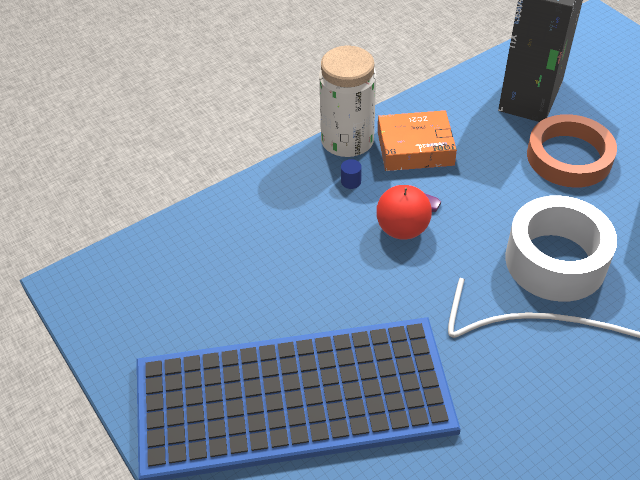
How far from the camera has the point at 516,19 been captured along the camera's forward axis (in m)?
0.990

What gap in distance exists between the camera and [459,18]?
99.53 inches

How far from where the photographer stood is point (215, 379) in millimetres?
833

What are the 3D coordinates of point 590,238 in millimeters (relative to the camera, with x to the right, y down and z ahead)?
(296, -2, 928)

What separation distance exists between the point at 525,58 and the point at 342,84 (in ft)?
0.770

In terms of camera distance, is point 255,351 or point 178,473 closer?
point 178,473

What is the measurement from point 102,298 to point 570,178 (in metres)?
0.553

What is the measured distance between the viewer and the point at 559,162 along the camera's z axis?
1.003 meters

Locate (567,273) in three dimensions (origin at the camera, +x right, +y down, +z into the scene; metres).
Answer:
(0.253, 0.034, 0.867)

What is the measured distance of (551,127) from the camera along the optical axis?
104.8 cm

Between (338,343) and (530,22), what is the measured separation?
441 millimetres

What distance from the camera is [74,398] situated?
5.683ft

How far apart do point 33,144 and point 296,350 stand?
1587mm

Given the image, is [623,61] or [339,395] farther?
[623,61]

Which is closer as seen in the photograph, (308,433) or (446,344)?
(308,433)

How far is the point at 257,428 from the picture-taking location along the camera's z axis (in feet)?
2.617

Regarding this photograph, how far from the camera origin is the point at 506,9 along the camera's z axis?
2552mm
